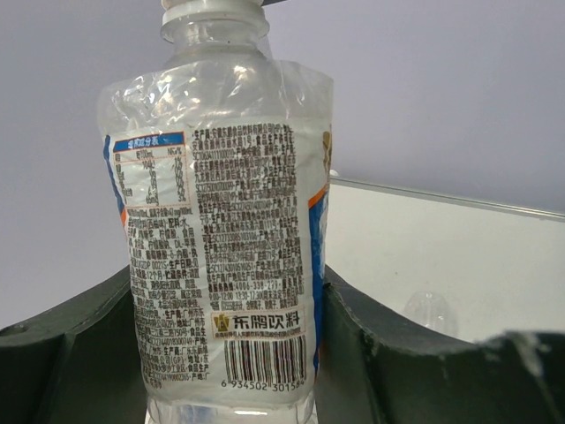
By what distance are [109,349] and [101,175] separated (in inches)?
25.20

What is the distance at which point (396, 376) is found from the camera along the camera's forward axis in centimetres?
5.7

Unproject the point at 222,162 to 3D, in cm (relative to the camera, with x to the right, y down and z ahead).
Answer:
(-1.4, -1.1, 8.4)

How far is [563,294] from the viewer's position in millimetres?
587

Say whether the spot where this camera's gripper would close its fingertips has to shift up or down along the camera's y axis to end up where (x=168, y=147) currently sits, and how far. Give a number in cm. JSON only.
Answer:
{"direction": "up", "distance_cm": 3.3}

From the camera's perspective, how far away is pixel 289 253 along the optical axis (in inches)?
3.49

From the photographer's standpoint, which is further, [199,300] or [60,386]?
[199,300]

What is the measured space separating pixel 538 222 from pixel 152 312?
2.582 ft

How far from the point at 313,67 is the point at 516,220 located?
525 mm

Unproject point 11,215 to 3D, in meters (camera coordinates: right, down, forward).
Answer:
(-0.415, 0.006, 0.546)

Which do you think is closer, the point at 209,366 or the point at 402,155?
the point at 209,366

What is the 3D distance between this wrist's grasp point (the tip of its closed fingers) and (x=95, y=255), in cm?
62.2

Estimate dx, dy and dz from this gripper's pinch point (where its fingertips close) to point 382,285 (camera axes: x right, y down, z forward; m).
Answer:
(0.189, 0.108, 0.526)

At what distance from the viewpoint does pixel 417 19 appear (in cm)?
71.5

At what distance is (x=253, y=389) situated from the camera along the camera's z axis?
0.09 meters

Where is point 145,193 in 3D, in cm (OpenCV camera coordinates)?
(-3.1, -0.4, 8.5)

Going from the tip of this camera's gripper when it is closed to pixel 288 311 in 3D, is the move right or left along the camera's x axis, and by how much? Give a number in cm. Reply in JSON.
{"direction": "right", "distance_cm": 2.0}

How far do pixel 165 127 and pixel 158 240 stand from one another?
0.03m

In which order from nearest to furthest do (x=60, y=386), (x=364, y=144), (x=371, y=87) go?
(x=60, y=386) < (x=371, y=87) < (x=364, y=144)

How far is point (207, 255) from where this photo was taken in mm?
87

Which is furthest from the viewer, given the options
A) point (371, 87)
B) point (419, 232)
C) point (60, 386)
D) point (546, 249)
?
point (371, 87)

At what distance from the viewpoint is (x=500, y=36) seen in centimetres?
65.7

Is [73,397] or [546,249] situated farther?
[546,249]

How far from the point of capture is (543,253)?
65.3 cm

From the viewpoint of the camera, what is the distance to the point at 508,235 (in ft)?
2.31

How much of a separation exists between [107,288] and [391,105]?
829mm

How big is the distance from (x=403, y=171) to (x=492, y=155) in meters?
0.19
